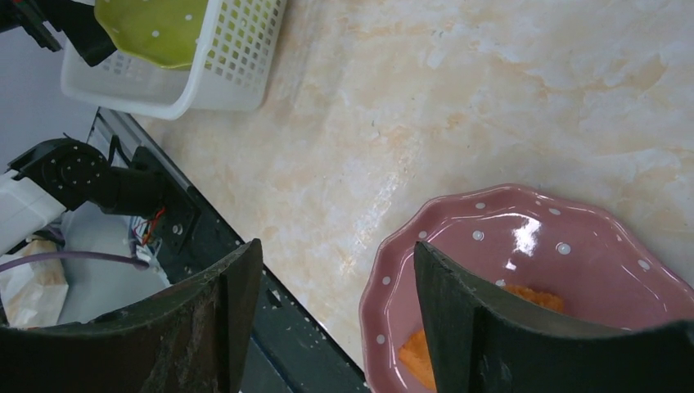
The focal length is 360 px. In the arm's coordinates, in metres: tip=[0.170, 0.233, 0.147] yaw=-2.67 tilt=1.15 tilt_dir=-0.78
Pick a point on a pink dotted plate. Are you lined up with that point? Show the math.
Pink dotted plate: pixel (541, 241)
Going straight down, the gripper lands at: (447, 255)
Gap right in the image ≈ 0.063 m
Gap up in the image ≈ 0.007 m
Image right, in the arm's axes = (cos(yaw), sin(yaw)) = (cos(-2.67), sin(-2.67)) = (-0.891, -0.454)
Image up, in the arm's axes = (-sin(yaw), cos(yaw)) = (0.454, -0.891)
Move = gap right × image right + gap up × image up = 0.063 × (-0.891, -0.454) + 0.007 × (0.454, -0.891) = (-0.053, -0.035) m
New position = tip + move = (0.170, 0.233) + (-0.053, -0.035) = (0.117, 0.198) m
Length of the move = √((-0.053)² + (-0.035)²) = 0.064 m
Lined up (within 0.02 m)? 0.064 ≥ 0.02, so no
